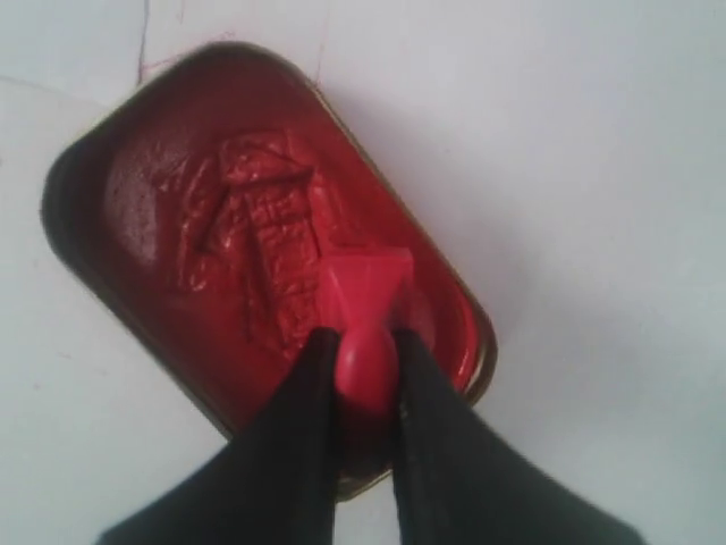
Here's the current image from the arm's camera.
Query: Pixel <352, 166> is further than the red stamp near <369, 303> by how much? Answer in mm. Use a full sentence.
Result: The camera's distance to pixel <352, 166> is greater than its distance to the red stamp near <369, 303> by 56 mm.
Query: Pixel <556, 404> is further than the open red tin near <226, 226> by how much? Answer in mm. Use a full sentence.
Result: The camera's distance to pixel <556, 404> is greater than its distance to the open red tin near <226, 226> by 38 mm.
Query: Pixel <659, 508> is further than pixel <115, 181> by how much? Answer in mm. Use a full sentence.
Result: The camera's distance to pixel <659, 508> is greater than its distance to pixel <115, 181> by 55 mm.
